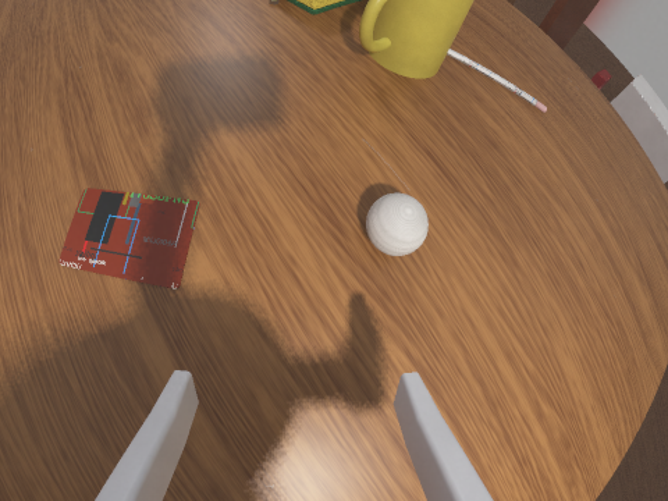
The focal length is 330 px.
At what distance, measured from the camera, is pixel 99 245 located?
0.160 m

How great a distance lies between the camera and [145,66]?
0.211m

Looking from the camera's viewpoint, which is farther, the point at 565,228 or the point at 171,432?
the point at 565,228

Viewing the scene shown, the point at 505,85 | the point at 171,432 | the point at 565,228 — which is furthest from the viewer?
the point at 505,85

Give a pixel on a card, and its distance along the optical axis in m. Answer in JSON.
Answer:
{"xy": [131, 235], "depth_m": 0.166}

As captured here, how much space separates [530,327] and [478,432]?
7.8 centimetres

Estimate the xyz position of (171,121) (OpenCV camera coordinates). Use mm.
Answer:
(-110, -90, 196)

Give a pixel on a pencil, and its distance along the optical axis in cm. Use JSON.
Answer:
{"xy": [497, 80], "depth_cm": 27.3}

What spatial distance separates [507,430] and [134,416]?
220 millimetres

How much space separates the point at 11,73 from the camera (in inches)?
7.46

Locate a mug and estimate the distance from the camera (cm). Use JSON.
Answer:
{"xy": [411, 34], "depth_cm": 20.9}

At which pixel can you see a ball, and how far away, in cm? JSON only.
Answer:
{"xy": [397, 224], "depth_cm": 16.2}

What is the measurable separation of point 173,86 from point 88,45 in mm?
140

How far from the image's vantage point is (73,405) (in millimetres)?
128

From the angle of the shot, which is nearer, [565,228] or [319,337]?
[319,337]

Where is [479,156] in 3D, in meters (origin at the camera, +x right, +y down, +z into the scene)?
(0.114, -0.072, 0.233)

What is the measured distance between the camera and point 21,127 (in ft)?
0.569

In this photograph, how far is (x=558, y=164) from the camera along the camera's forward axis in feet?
0.836

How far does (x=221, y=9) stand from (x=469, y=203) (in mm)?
289

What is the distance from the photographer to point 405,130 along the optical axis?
8.94 inches

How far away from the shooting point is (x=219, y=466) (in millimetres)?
136
